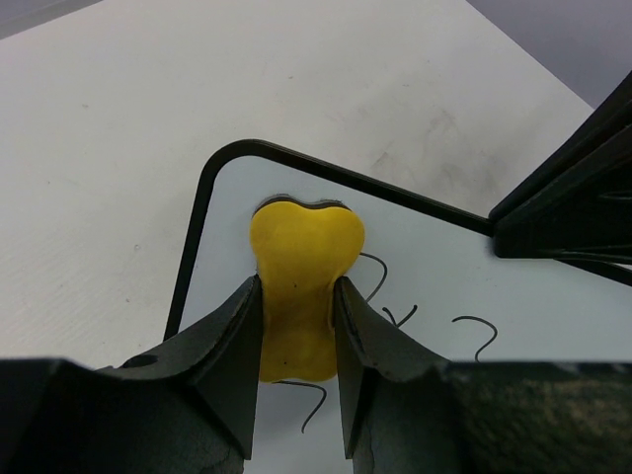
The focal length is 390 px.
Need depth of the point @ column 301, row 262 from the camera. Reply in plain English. The point @ column 301, row 262 sits 136 mm from the camera.
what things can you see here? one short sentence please there's a yellow bone-shaped object, a white board with a black rim and some dark squiggly marks, a pale tabletop, and black gripper fingers.
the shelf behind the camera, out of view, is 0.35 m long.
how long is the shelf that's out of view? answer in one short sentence the shelf is 0.35 m long.
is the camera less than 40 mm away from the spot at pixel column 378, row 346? Nope.
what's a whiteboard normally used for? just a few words writing and drawing with markers
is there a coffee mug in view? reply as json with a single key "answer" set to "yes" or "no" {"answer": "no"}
